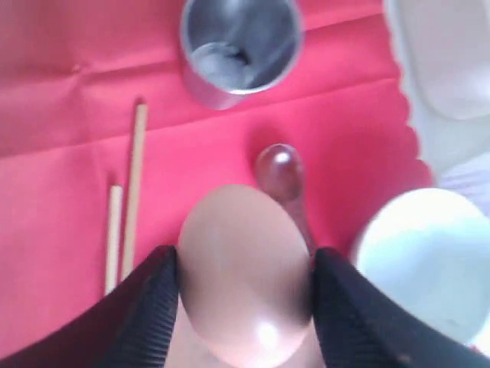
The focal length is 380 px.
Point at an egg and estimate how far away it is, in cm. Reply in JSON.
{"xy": [246, 275], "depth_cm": 10.4}
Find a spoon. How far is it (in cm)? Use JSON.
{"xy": [278, 165], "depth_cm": 30.4}
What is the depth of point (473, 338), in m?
0.291
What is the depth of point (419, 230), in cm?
33.3
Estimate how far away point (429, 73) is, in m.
0.345
